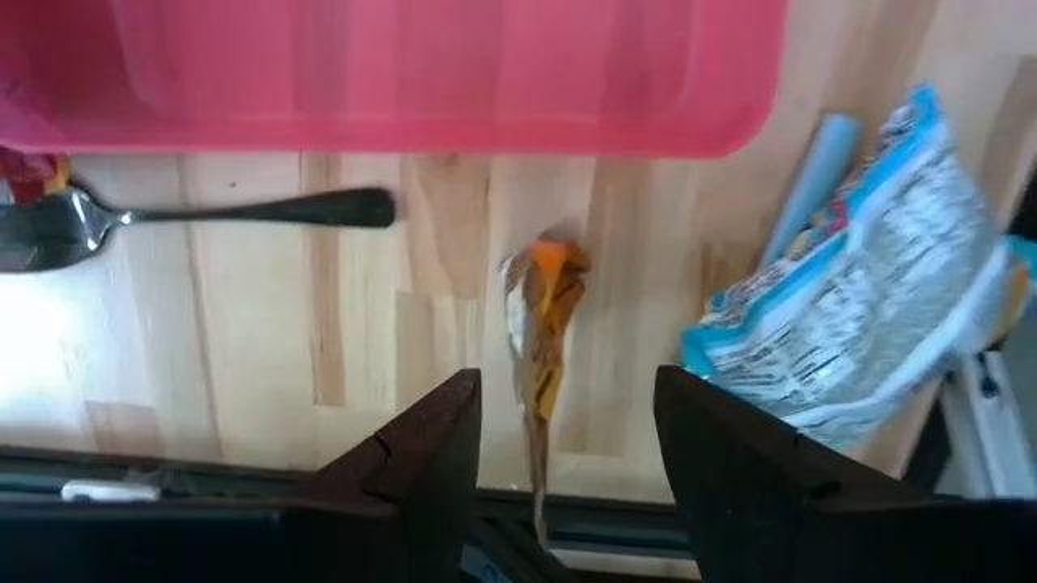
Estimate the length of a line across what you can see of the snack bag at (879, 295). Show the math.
Real size ~ 7.3 cm
Endpoints: (810, 229), (949, 362)
Apparent size = sqrt((949 - 810)**2 + (362 - 229)**2) = 192 px
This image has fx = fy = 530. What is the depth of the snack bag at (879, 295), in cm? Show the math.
Depth = focal length * real size / apparent size = 530 * 7.3 / 192 = 20.2 cm
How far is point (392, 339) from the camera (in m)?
0.26
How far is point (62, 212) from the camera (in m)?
0.24
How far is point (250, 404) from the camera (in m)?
0.28
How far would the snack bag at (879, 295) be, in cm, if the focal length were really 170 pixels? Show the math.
Depth = focal length * real size / apparent size = 170 * 7.3 / 192 = 6.5 cm
